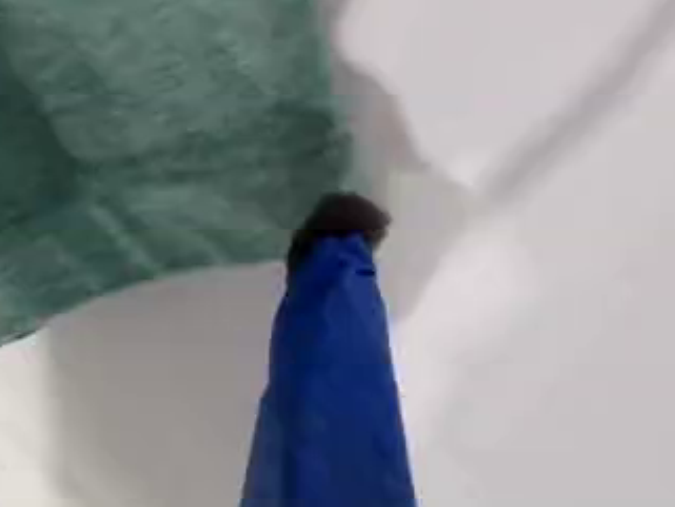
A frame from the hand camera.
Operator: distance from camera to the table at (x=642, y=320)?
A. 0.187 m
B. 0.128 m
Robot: A
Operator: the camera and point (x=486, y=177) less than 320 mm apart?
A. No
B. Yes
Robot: B
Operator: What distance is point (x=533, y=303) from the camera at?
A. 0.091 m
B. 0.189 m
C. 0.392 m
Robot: B
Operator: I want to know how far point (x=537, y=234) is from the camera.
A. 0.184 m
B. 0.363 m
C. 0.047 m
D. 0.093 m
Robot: A
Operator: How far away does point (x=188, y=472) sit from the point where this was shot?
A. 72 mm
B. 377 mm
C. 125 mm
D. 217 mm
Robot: D
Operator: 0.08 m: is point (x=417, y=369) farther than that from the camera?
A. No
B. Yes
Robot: B
